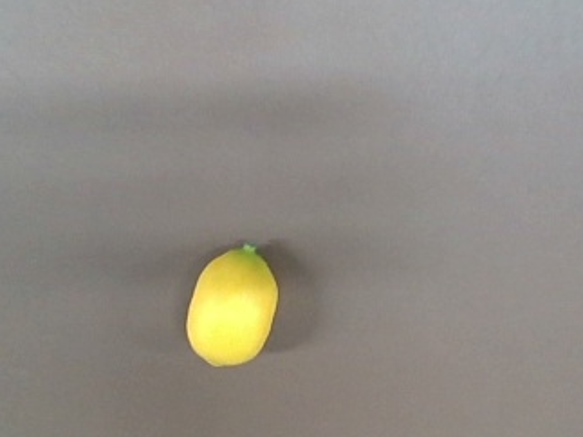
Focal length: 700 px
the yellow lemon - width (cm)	6
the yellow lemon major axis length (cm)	9
